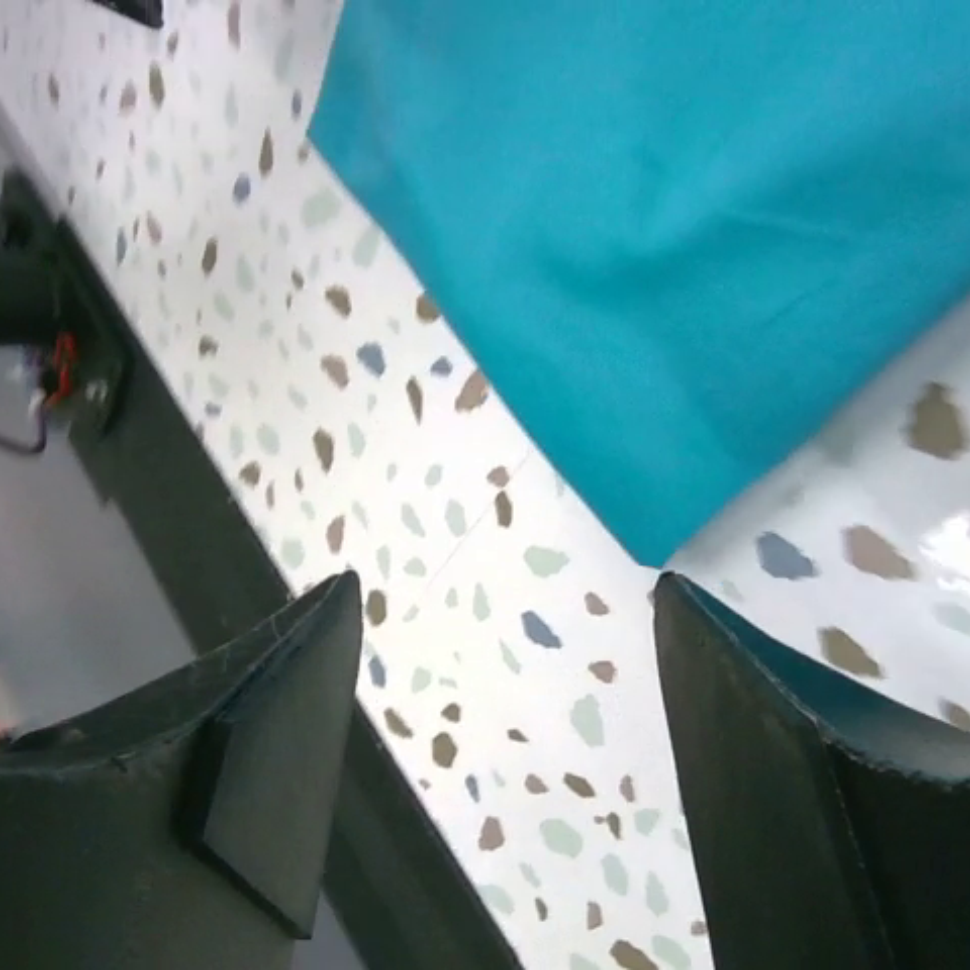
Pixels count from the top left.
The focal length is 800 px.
(1) Would the gripper still be short of the teal cloth at pixel (x=684, y=217) after advancing 4 cm in the direction it points?
Solution: yes
(2) Side of the teal cloth at pixel (x=684, y=217) with respect to the end effector: left or right? Reply in plain English.
Solution: right
